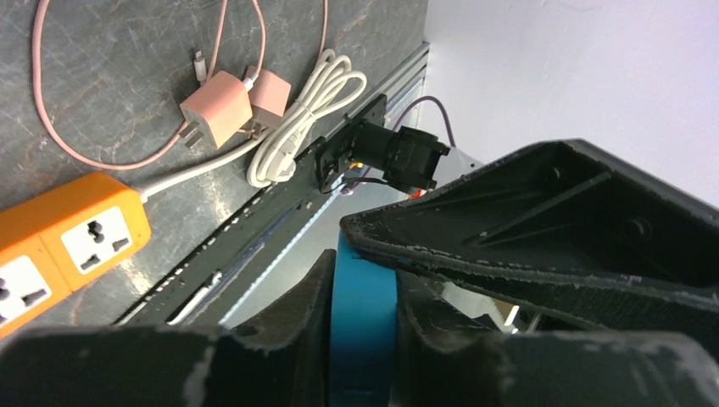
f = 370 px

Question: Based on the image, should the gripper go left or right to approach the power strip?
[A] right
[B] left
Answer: [B]

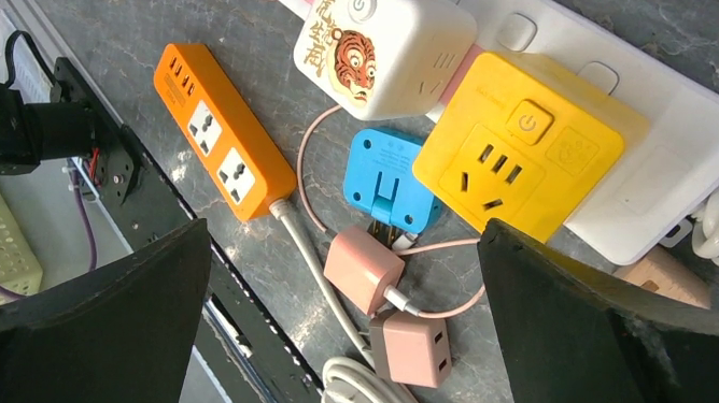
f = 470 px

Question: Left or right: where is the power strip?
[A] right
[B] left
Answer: [A]

